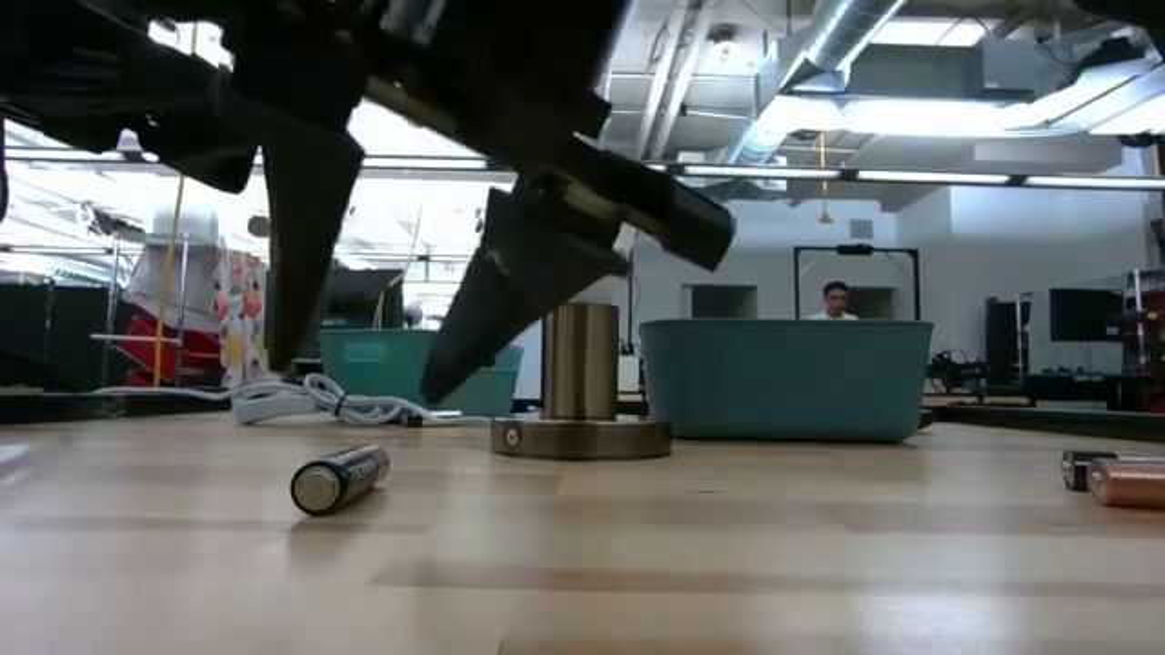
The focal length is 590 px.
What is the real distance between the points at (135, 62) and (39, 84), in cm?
3.6
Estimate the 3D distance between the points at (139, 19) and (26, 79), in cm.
9.1
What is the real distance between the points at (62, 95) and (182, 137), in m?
0.061
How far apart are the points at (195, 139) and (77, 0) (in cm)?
6.8
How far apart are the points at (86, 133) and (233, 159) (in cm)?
8.1
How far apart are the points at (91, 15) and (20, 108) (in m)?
0.062
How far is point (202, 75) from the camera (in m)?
0.239
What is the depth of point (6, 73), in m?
0.226
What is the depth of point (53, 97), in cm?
23.4
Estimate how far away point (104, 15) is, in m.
0.235
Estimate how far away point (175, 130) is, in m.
0.296
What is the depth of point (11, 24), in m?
0.224
